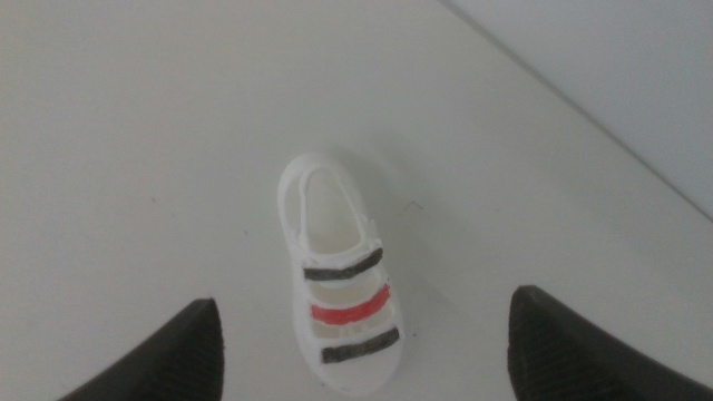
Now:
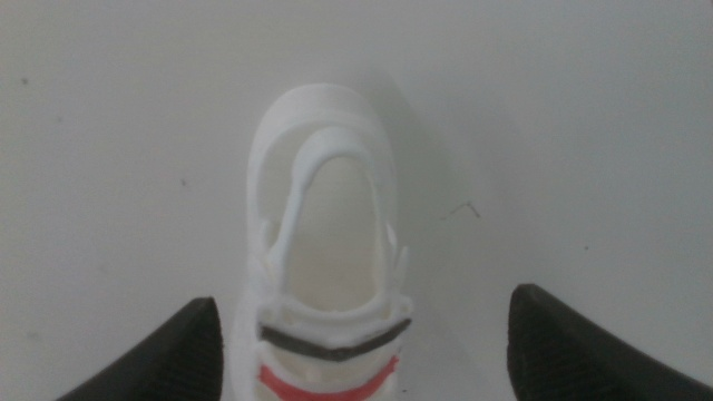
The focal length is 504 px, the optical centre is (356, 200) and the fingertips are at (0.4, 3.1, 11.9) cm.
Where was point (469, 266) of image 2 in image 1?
[427, 240]
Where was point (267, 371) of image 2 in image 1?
[315, 308]
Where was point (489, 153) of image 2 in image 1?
[414, 169]
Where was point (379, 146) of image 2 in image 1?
[343, 175]
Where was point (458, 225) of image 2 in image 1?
[411, 216]
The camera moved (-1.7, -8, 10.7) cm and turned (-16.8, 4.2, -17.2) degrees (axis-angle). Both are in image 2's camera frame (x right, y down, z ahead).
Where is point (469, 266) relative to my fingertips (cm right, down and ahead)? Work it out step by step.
In image 1: (427, 240)
Lens distortion: small
Without the rotation = (427, 240) rotated by (16.8, -4.2, 17.2) degrees = (398, 107)
Shift in y = 107 - 266 = -159 px
Pixels from centre = 107 - 200 = -93 px
Depth = (focal length × move down - pixels from centre × move ahead) / shift = (504 × (-8) - (-93) × 10.7) / (-159) = (-4032 - (-995.1)) / (-159) = -3036.9 / (-159) = 19.1 cm
Right of the camera = (x - centre x) × depth / focal length = (469 - 356) × 19.1 / 504 = 4.3 cm
Down from the camera = (y - centre y) × depth / focal length = (266 - 200) × 19.1 / 504 = 2.5 cm
Offset = (right, down, depth) - fingertips = (4.3, 2.5, 19.1) - (0.4, 3.1, 11.9) = (3.9, -0.6, 7.2) cm
If I closed now, would that point be between the fingertips? no
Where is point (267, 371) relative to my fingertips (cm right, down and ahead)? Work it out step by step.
In image 1: (315, 308)
Lens distortion: small
Without the rotation = (315, 308) rotated by (16.8, -4.2, 17.2) degrees = (271, 139)
Shift in y = 139 - 371 = -232 px
Pixels from centre = 139 - 200 = -61 px
Depth = (focal length × move down - pixels from centre × move ahead) / shift = (504 × (-8) - (-61) × 10.7) / (-232) = (-4032 - (-652.7)) / (-232) = -3379.3 / (-232) = 14.6 cm
Right of the camera = (x - centre x) × depth / focal length = (267 - 356) × 14.6 / 504 = -2.6 cm
Down from the camera = (y - centre y) × depth / focal length = (371 - 200) × 14.6 / 504 = 5.0 cm
Offset = (right, down, depth) - fingertips = (-2.6, 5.0, 14.6) - (0.4, 3.1, 11.9) = (-3.0, 1.9, 2.7) cm
If I closed now, would that point be between the fingertips? no
